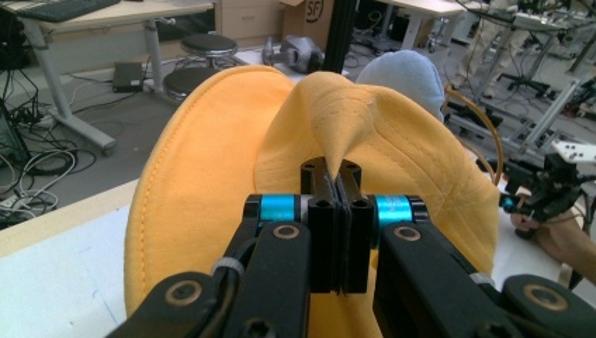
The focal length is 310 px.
[request] Which one is farther, camera-wise: the yellow hat at pixel [210, 162] or the spot at [277, 66]?
[reply] The spot at [277, 66]
[request] Quick one: the spot at [94, 110] nearer the lens than the spot at [96, 157]?
[reply] Nope
[request] Judge whether the spot at [186, 49] lies more than 0.87 meters away from the camera.
[reply] Yep
